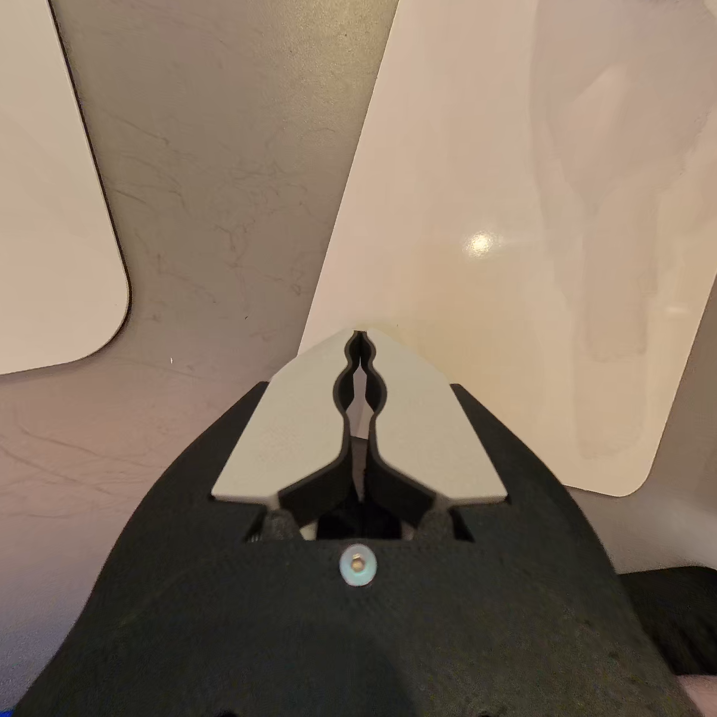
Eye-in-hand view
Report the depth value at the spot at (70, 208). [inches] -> 4.6
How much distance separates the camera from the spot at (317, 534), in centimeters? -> 15.3
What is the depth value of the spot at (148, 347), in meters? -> 0.131
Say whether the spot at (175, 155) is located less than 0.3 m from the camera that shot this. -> yes
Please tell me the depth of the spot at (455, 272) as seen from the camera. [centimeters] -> 15.4
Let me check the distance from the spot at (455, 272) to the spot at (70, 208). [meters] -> 0.167
